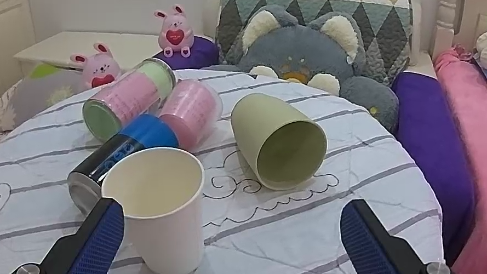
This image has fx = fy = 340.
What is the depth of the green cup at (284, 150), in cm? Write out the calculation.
Real span ≈ 11.3 cm
Edge pixels: (232, 110), (314, 173)
Apparent span = √((314 - 232)² + (173 - 110)²) = 103 px
Depth = focal length × real span / apparent span = 340 × 11.3 / 103 = 37.3 cm
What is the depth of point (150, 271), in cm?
25.0
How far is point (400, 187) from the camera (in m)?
0.322
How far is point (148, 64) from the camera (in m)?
0.465
